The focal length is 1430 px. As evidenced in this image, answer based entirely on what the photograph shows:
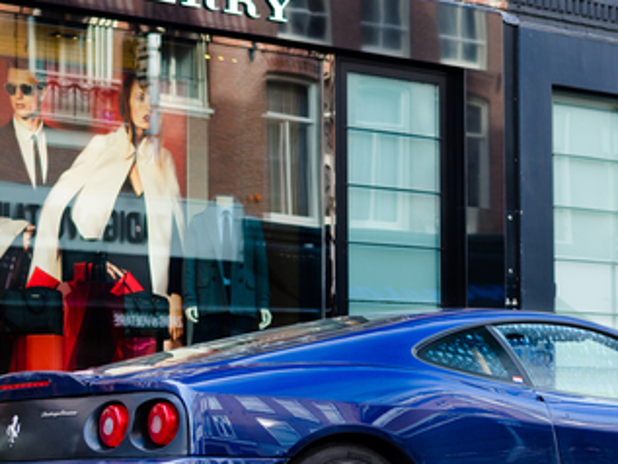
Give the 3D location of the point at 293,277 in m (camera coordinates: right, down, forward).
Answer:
(-0.12, 0.37, 11.51)

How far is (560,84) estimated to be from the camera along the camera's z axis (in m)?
12.7

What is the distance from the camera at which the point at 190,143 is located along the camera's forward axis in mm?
11238

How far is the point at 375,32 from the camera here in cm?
1187

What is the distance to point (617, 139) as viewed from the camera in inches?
522

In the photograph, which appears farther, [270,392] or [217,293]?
[217,293]

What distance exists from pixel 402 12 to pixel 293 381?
7.15 metres

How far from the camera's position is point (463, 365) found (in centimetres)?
586

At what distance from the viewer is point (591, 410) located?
599cm

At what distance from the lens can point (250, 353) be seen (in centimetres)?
551

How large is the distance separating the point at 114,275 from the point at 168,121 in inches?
51.1

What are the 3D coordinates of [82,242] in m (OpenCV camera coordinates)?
(-1.65, 0.08, 10.64)

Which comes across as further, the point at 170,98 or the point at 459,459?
the point at 170,98

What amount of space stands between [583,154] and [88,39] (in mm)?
4775

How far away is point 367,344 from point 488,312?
0.71 metres

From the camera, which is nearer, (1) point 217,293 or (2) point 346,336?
(2) point 346,336

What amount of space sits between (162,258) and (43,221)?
977 mm

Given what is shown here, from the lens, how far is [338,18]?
460 inches

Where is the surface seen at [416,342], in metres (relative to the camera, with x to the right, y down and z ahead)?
(0.44, 0.45, 5.80)

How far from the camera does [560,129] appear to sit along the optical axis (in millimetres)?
12899

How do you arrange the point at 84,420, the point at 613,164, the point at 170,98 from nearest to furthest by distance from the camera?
1. the point at 84,420
2. the point at 170,98
3. the point at 613,164

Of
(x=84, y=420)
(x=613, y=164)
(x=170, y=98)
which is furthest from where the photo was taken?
(x=613, y=164)

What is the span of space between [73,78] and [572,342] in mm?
5556
